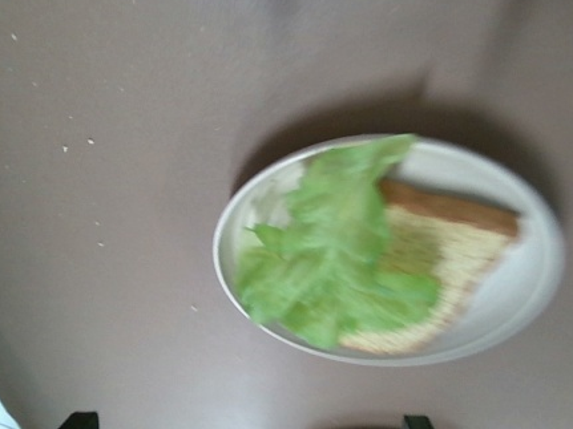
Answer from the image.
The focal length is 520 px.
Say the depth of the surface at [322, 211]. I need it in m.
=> Roughly 0.265 m.
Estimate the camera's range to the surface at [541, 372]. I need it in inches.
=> Roughly 15.7 in.
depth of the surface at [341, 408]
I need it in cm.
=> Roughly 48.7 cm.
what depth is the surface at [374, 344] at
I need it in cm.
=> Roughly 35.2 cm.
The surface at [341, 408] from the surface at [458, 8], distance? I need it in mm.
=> Roughly 383 mm.
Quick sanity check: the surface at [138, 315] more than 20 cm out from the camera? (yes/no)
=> Yes.
